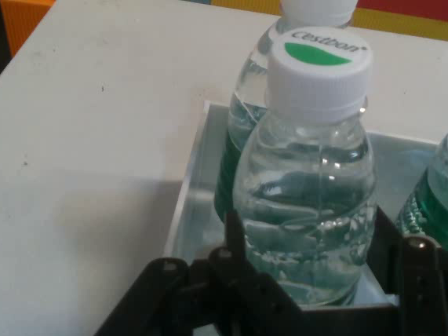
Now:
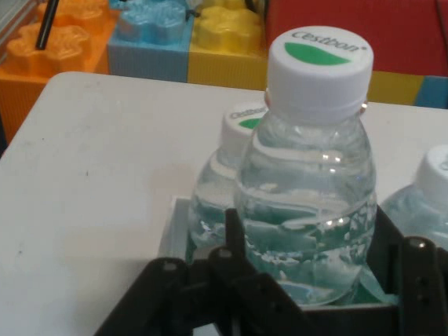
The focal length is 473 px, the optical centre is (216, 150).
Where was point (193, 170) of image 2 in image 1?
[219, 94]
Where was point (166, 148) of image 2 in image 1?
[190, 69]
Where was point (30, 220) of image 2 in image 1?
[37, 131]
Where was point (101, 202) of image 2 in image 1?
[117, 119]
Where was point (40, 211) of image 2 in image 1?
[48, 123]
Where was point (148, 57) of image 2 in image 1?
out of view
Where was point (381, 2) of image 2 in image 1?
out of view
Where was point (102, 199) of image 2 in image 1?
[118, 116]
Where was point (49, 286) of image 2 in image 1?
[56, 200]
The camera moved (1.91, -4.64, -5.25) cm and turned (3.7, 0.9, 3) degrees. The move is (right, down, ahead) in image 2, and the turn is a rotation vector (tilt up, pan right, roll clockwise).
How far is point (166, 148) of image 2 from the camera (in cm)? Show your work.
In image 1: (190, 69)
Lens distortion: small
Corrected for the turn = (190, 69) rotated by (-3.7, -0.9, -3) degrees = (179, 102)
Disparity in y = 102 − 148 = -46 px
Pixels from centre = 102 − 150 = -48 px
Depth = (focal length × move down − pixels from centre × move ahead) ÷ disparity = (473 × (-4.64) − (-48) × (-5.25)) ÷ (-46) = (-2194.72 − 252) ÷ (-46) = -2446.72 ÷ (-46) = 53.2 cm
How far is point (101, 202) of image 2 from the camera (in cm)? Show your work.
In image 1: (117, 119)
Lens distortion: small
Corrected for the turn = (117, 119) rotated by (-3.7, -0.9, -3) degrees = (109, 155)
Disparity in y = 155 − 202 = -47 px
Pixels from centre = 155 − 150 = 5 px
Depth = (focal length × move down − pixels from centre × move ahead) ÷ disparity = (473 × (-4.64) − 5 × (-5.25)) ÷ (-47) = (-2194.72 − (-26.25)) ÷ (-47) = -2168.47 ÷ (-47) = 46.1 cm
